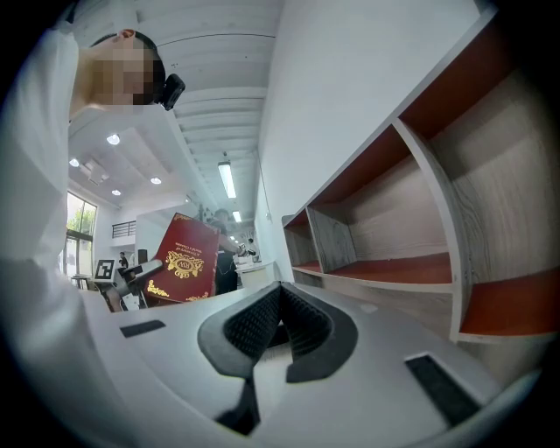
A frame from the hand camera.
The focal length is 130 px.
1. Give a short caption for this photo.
Gripper view beside an empty shelf
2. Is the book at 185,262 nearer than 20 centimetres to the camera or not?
no
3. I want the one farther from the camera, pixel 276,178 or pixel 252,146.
pixel 252,146
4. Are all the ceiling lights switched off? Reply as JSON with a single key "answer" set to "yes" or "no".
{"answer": "no"}
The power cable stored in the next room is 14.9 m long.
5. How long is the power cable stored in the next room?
The power cable is 14.9 m long.
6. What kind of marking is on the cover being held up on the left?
It has an ornate gold emblem with gold lettering and decorated corners.
